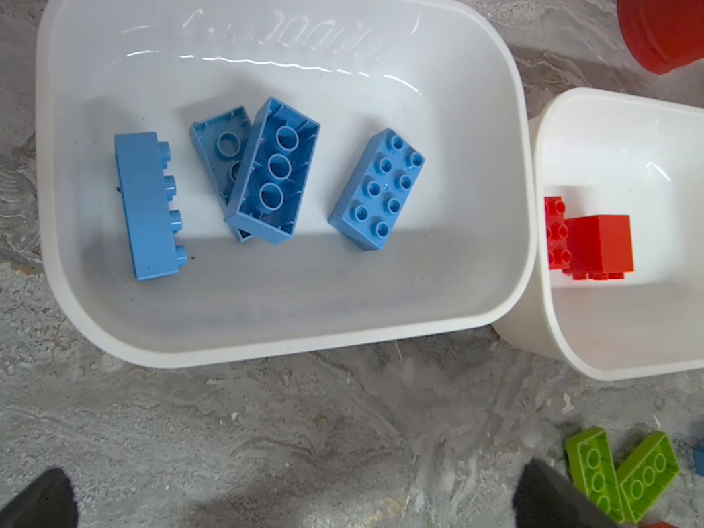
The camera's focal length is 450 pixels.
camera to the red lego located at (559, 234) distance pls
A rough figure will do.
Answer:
Along the camera's viewing axis, the red lego located at (559, 234) is 31 centimeters out.
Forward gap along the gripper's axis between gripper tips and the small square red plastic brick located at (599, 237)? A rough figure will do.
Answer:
Along the gripper's pointing direction, the small square red plastic brick located at (599, 237) lies ahead of the fingertips by 21 centimeters.
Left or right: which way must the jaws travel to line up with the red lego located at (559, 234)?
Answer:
With respect to the fingers, the red lego located at (559, 234) is located on the right.
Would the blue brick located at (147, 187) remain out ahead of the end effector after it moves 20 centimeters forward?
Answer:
No.
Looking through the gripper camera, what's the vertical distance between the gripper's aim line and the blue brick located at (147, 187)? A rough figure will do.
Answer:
From the hand camera's perspective, the blue brick located at (147, 187) is offset from the gripper centerline by 1 centimeter up.
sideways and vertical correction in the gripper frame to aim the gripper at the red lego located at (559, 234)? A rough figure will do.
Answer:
To line the gripper up with the red lego located at (559, 234) in its own frame, it should move 18 centimeters to the right and 5 centimeters down.
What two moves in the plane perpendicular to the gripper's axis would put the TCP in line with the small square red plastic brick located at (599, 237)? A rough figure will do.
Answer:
To line the gripper up with the small square red plastic brick located at (599, 237) in its own frame, it should move 21 centimeters to the right and 6 centimeters down.
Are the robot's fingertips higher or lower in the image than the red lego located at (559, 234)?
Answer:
In the image, the robot's fingertips appear lower than the red lego located at (559, 234).
